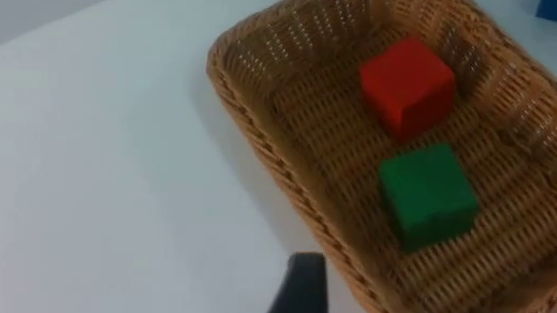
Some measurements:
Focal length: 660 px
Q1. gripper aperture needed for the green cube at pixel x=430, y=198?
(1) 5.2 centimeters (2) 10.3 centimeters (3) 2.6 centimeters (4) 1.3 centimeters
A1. (1) 5.2 centimeters

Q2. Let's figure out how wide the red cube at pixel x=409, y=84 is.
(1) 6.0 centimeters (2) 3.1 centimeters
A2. (1) 6.0 centimeters

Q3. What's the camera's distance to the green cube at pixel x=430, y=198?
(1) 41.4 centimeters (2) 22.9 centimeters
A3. (1) 41.4 centimeters

